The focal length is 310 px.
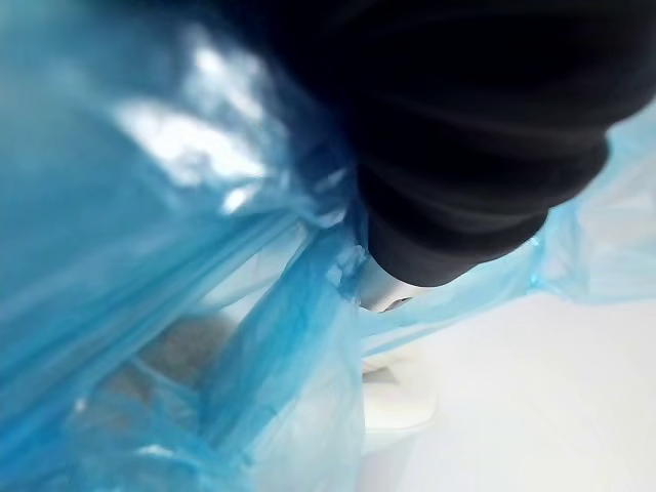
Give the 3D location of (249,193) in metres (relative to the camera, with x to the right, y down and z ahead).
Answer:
(-0.035, -0.025, 0.125)

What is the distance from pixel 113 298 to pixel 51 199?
4.2cm

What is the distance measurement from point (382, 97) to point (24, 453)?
17.9 cm

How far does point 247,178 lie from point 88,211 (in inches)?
2.35

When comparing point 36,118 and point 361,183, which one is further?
point 36,118

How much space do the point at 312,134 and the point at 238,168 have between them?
34 mm

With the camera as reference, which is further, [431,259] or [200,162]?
[200,162]

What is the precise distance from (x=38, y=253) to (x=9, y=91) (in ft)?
0.181

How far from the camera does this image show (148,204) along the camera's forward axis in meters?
0.121

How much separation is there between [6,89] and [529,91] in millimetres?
153

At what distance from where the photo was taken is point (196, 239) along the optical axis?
130mm

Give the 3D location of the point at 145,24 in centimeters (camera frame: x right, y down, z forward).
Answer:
(-6.4, -7.7, 10.4)

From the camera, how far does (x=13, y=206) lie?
0.107 m

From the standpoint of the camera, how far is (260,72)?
10.3cm

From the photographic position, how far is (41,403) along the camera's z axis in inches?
4.78

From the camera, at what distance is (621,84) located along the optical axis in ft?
0.148

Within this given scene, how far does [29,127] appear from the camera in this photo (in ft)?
0.348

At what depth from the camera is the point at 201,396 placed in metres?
0.155

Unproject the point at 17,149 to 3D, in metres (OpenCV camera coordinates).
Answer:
(-0.109, -0.036, 0.106)

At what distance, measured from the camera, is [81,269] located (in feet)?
0.392

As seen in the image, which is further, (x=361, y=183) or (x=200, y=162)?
(x=200, y=162)
